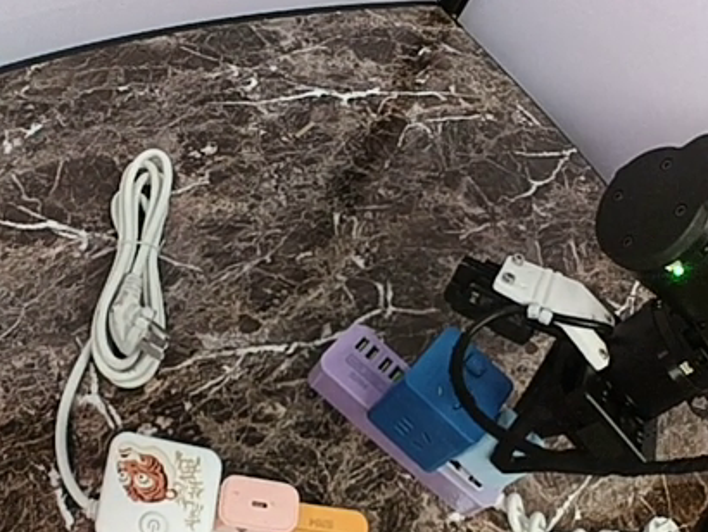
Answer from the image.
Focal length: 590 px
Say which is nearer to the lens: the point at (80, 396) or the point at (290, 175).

the point at (80, 396)

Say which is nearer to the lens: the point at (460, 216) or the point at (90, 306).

the point at (90, 306)

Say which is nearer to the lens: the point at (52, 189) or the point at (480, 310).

the point at (480, 310)

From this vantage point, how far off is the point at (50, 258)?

approx. 39.8 centimeters

